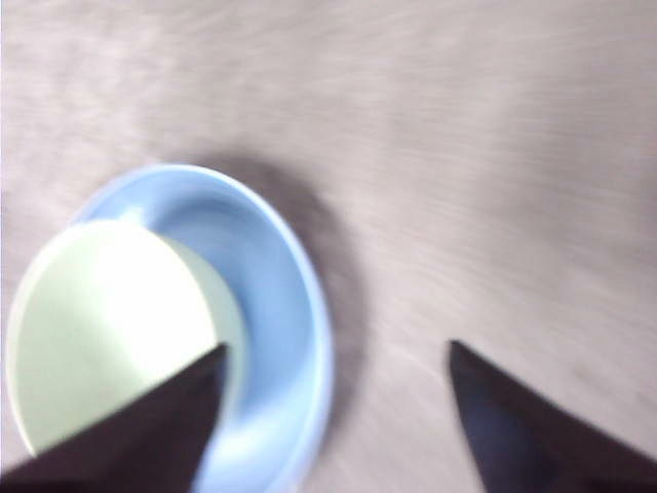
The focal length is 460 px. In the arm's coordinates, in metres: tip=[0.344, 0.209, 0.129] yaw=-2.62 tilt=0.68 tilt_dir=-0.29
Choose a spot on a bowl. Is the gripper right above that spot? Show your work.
Bowl: pixel (103, 329)
Where the gripper would land: (441, 332)
Gap right in the image: about -0.184 m
Gap up in the image: about -0.005 m
Image right, in the arm's axes = (cos(yaw), sin(yaw)) = (cos(-2.62), sin(-2.62)) = (-0.867, -0.498)
Image up, in the arm's axes = (-sin(yaw), cos(yaw)) = (0.498, -0.867)
Move = gap right * image right + gap up * image up = -0.184 * (-0.867, -0.498) + (-0.005) * (0.498, -0.867) = (0.157, 0.096) m
Goal = tip + move = (0.344, 0.209) + (0.157, 0.096) = (0.501, 0.305) m
Distance to move = sqrt(0.157^2 + 0.096^2) = 0.184 m
Lined up (within 0.02 m)? 0.184 >= 0.02, so no
